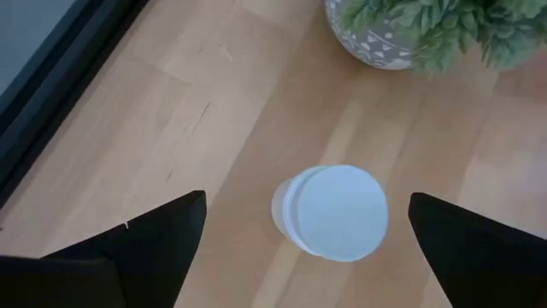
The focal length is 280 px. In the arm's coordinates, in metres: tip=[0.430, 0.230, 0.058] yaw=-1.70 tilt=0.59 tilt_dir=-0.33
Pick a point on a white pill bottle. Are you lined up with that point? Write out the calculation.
White pill bottle: at (338, 215)
Where the gripper would land: (301, 204)
Gap right in the image ≈ 0.012 m
Gap up in the image ≈ -0.004 m
Image right, in the arm's axes = (cos(yaw), sin(yaw)) = (cos(-1.70), sin(-1.70)) = (-0.129, -0.992)
Image up, in the arm's axes = (-sin(yaw), cos(yaw)) = (0.992, -0.129)
Move = gap right * image right + gap up * image up = 0.012 * (-0.129, -0.992) + (-0.004) * (0.992, -0.129) = (-0.006, -0.011) m
New position = tip + move = (0.430, 0.230) + (-0.006, -0.011) = (0.424, 0.219) m
Distance to move = sqrt((-0.006)^2 + (-0.011)^2) = 0.013 m
Lined up (within 0.02 m)? 0.013 < 0.02, so yes
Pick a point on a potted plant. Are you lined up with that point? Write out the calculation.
Potted plant: at (427, 30)
Where the gripper would land: (301, 204)
Gap right in the image ≈ 0.054 m
Gap up in the image ≈ 0.074 m
Image right, in the arm's axes = (cos(yaw), sin(yaw)) = (cos(-1.70), sin(-1.70)) = (-0.129, -0.992)
Image up, in the arm's axes = (-sin(yaw), cos(yaw)) = (0.992, -0.129)
Move = gap right * image right + gap up * image up = 0.054 * (-0.129, -0.992) + 0.074 * (0.992, -0.129) = (0.066, -0.063) m
New position = tip + move = (0.430, 0.230) + (0.066, -0.063) = (0.496, 0.167) m
Distance to move = sqrt(0.066^2 + (-0.063)^2) = 0.091 m
Lined up (within 0.02 m)? 0.091 >= 0.02, so no
